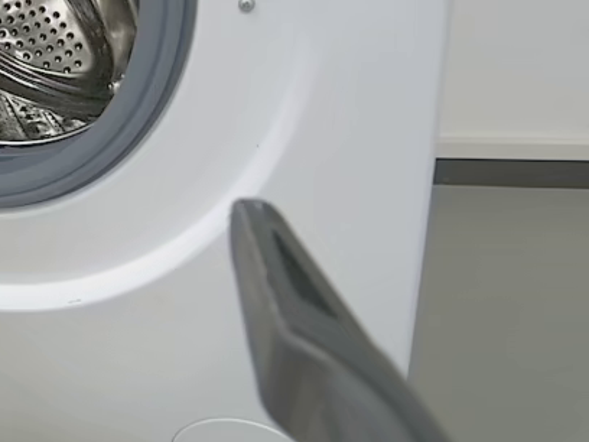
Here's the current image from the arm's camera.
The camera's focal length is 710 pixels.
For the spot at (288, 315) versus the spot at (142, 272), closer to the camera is the spot at (288, 315).
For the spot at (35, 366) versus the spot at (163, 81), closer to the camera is the spot at (163, 81).
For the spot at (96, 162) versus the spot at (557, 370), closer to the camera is the spot at (96, 162).
